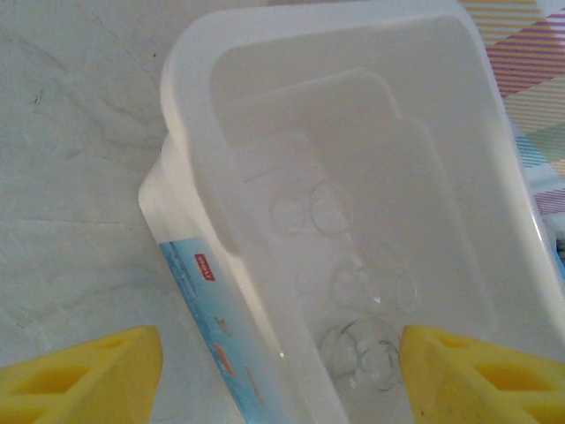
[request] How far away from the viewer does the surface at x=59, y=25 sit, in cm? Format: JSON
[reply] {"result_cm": 24.5}
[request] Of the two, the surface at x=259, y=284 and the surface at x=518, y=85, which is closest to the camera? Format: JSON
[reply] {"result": "surface at x=259, y=284"}
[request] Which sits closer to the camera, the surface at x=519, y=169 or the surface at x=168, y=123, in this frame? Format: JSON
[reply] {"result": "surface at x=168, y=123"}
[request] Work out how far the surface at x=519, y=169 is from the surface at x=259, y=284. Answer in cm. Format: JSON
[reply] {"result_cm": 22.5}
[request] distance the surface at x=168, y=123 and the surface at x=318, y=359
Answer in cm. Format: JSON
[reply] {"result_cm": 9.3}
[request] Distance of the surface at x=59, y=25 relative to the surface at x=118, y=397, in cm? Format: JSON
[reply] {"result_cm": 27.4}
